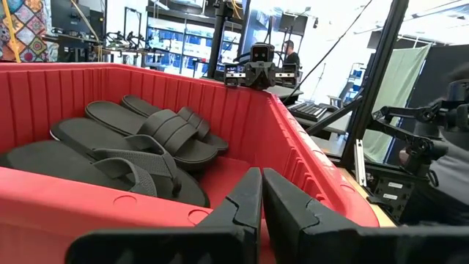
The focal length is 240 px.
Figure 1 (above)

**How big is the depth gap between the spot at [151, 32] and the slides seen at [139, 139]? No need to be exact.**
Around 5.2 metres, I think.

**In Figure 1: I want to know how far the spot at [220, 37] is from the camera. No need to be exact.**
Somewhere near 1.3 metres.

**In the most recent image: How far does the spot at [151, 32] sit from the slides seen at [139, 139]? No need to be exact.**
Close to 6.0 metres.

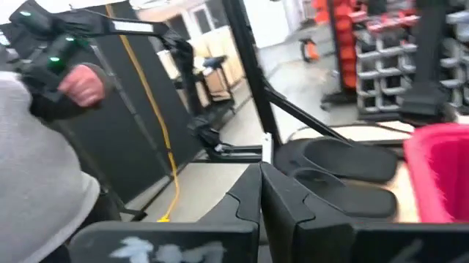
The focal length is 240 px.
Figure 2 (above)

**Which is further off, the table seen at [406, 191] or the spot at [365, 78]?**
The spot at [365, 78] is farther.

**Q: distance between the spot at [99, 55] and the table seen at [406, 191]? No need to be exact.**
I get 2.3 metres.

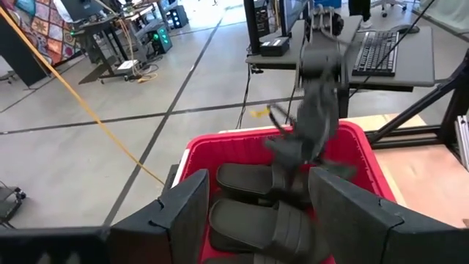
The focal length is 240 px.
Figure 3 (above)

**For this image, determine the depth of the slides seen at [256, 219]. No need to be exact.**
0.5 metres or so.

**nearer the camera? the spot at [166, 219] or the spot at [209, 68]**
The spot at [166, 219] is nearer.

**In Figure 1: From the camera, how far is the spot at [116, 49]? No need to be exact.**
Depth: 4.8 metres.

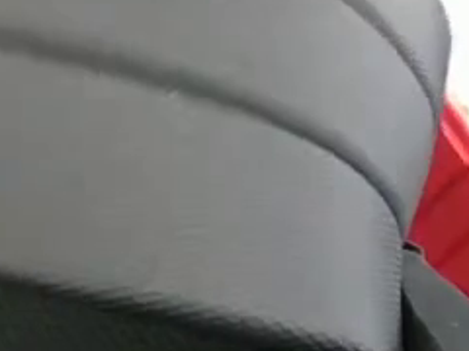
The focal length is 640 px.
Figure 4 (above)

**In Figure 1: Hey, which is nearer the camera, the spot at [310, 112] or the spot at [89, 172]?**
Should be the spot at [89, 172].

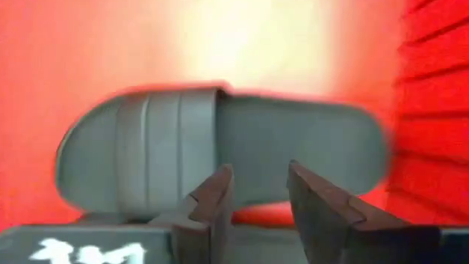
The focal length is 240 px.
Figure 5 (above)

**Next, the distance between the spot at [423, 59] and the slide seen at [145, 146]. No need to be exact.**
0.2 metres

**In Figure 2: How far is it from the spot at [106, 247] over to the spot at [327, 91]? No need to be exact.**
Close to 2.8 metres.

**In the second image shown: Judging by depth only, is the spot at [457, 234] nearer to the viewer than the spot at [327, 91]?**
Yes.

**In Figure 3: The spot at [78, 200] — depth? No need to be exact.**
2.1 metres.

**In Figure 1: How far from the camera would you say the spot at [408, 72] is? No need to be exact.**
Roughly 3.4 metres from the viewpoint.

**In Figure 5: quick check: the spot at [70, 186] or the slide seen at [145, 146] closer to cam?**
the slide seen at [145, 146]

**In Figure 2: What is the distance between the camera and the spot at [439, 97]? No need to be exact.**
Estimated at 0.5 metres.

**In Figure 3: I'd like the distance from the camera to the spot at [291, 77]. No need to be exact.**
About 3.1 metres.

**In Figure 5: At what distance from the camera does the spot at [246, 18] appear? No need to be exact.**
About 0.2 metres.

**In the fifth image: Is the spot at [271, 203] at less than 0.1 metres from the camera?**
No.

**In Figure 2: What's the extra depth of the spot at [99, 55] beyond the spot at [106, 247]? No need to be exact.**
I'd say 2.0 metres.

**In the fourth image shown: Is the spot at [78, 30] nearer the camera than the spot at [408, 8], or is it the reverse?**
The spot at [78, 30] is nearer.

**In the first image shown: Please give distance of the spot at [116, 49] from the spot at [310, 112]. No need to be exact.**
I'd say 4.8 metres.

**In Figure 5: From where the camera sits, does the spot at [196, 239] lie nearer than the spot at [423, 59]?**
Yes.

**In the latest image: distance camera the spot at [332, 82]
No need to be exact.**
0.2 metres or so.

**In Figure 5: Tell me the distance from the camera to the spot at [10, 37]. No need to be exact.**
I'd say 0.2 metres.

